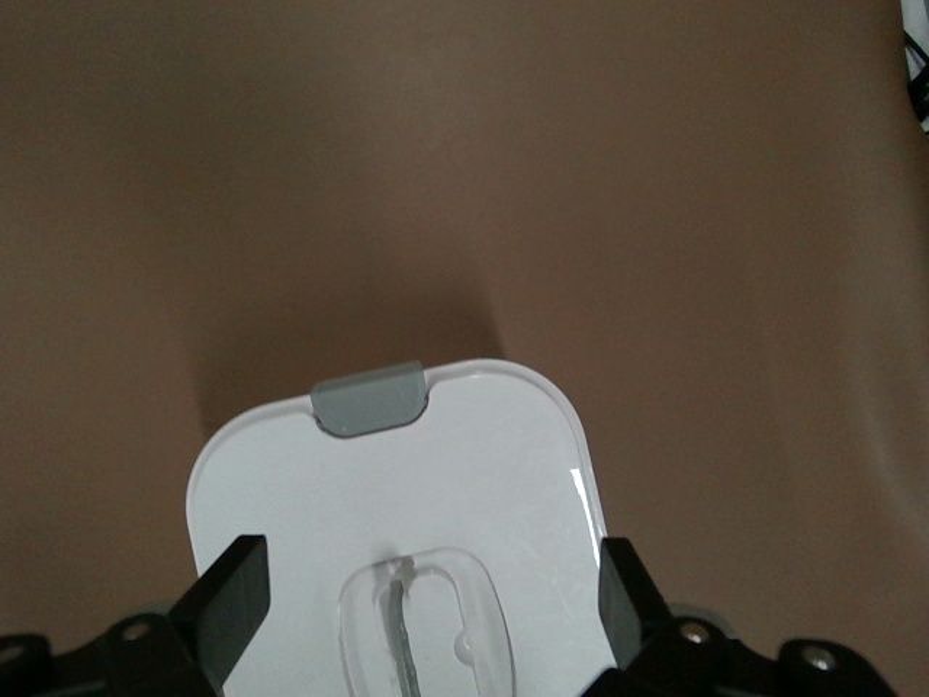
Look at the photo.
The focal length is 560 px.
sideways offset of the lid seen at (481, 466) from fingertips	right by 1.7 cm
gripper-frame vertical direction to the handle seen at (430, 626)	down
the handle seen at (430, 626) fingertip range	19.2 cm
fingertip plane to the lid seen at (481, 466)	16.2 cm
